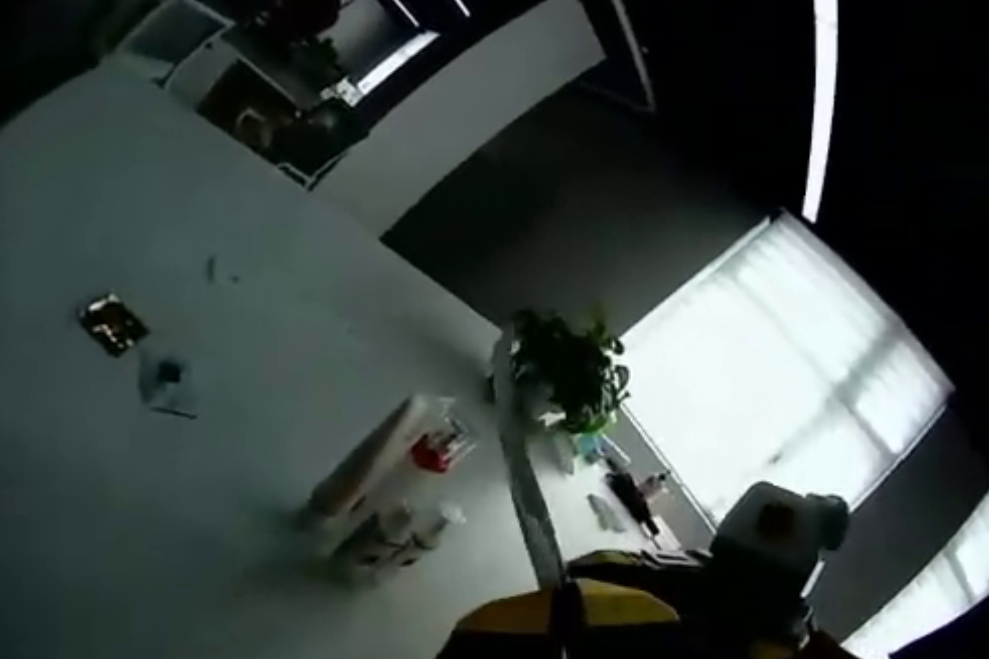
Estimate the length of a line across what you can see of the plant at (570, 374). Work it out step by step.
True size: about 28.0 cm
Opposite edges: (567, 430), (573, 329)
Apparent size = sqrt((573 - 567)^2 + (430 - 329)^2) = 101 px
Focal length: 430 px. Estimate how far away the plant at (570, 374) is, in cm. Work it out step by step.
Depth = focal length * true size / apparent size = 430 * 28.0 / 101 = 119.2 cm
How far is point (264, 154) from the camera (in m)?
1.51
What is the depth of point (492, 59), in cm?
222.7
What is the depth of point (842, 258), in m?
2.26
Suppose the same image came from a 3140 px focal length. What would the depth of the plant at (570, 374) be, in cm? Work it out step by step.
Depth = focal length * true size / apparent size = 3140 * 28.0 / 101 = 870.5 cm
